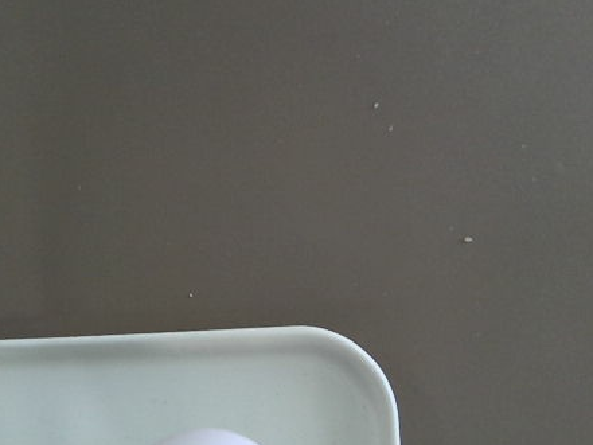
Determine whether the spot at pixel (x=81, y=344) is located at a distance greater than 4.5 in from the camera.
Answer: yes
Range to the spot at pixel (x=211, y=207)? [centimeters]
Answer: roughly 24.8 cm
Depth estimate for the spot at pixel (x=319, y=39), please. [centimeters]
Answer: roughly 24.8 cm
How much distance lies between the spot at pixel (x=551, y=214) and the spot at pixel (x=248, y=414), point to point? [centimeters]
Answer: roughly 13.7 cm
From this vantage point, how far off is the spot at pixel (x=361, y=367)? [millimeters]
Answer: roughly 231 mm
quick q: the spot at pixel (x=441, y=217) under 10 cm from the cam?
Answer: no
